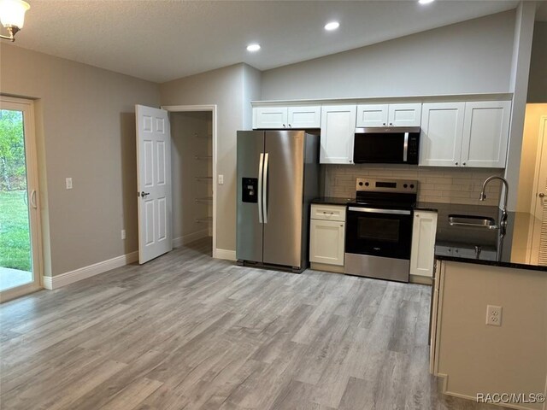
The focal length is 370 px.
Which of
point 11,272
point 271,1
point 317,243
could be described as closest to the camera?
point 271,1

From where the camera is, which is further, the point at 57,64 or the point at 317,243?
the point at 317,243

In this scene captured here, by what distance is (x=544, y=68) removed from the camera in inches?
175

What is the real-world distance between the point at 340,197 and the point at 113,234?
9.94 feet

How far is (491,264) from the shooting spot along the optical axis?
6.81ft

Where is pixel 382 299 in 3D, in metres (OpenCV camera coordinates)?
(1.13, 0.98, 3.87)

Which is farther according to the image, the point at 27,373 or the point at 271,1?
the point at 271,1

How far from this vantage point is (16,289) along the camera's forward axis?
3762 mm

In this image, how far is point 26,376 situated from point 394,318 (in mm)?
2903

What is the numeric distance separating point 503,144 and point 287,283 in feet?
9.40

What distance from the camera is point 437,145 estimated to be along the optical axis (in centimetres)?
436

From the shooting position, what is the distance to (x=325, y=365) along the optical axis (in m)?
2.63

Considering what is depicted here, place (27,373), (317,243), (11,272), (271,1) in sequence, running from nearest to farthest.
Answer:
(27,373)
(271,1)
(11,272)
(317,243)

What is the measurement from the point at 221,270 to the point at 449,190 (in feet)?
9.96

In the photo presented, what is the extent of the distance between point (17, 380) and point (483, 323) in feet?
9.57

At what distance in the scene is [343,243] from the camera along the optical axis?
4.62m

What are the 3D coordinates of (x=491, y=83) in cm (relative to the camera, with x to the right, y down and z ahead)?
(256, -144, 439)

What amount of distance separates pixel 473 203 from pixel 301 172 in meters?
2.14

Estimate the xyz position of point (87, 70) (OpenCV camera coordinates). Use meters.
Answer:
(-2.12, -1.53, 4.23)

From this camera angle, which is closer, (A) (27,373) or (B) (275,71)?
(A) (27,373)

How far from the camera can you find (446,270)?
222 centimetres

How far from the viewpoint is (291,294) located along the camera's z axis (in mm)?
3975

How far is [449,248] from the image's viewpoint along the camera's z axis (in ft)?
7.60
